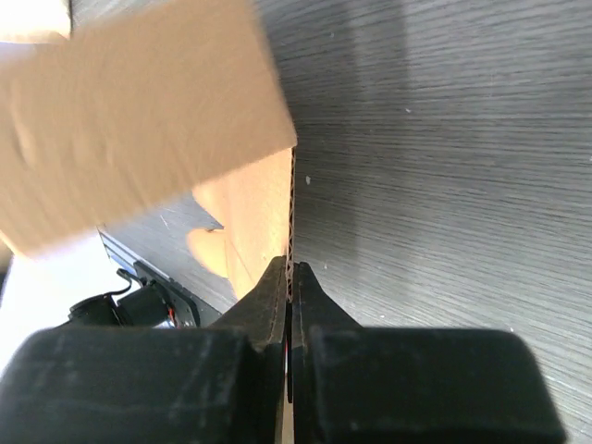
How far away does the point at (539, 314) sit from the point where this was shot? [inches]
Roughly 6.0 inches from the viewpoint.
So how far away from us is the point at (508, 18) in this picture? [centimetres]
I'd estimate 12.2 centimetres.
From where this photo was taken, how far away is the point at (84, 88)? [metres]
0.111 metres, roughly.
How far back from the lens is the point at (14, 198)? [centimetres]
Depth: 11.3 centimetres.
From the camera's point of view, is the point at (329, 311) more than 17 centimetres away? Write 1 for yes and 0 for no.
0
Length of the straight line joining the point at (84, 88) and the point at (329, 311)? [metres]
It's about 0.100 metres.
